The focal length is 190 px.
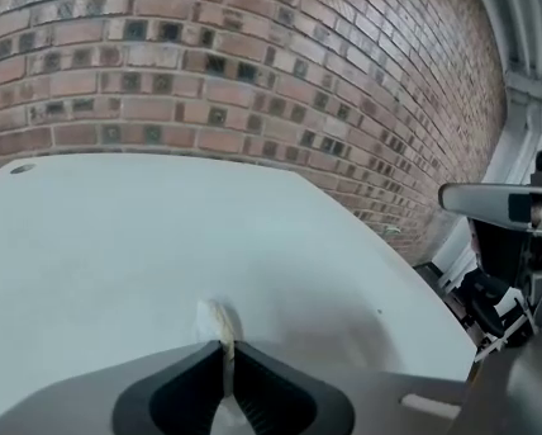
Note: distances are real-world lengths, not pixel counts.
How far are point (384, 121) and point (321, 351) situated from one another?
853mm

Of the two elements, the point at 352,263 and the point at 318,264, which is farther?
the point at 352,263

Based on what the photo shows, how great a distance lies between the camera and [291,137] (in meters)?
0.58

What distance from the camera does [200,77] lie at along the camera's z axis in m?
0.39

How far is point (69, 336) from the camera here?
6.2cm

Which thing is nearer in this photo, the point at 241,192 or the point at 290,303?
the point at 290,303

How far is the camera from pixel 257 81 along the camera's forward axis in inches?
17.72

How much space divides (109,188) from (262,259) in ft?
0.81

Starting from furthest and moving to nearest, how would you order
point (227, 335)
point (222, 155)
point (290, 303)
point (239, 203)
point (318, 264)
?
point (222, 155) → point (239, 203) → point (318, 264) → point (290, 303) → point (227, 335)

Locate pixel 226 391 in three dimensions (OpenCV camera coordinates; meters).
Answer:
(-0.021, 0.102, 0.083)

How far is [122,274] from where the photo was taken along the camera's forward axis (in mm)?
119

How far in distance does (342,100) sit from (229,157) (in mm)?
407

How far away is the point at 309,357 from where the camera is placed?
0.12 m

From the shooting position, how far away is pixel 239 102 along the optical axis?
1.503ft

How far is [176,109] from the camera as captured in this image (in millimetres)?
396

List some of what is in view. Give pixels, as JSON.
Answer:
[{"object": "brick wall", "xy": [199, 38]}]

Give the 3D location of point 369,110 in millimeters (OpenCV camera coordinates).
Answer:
(360, -381, 649)

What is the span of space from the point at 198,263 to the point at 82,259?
0.11m
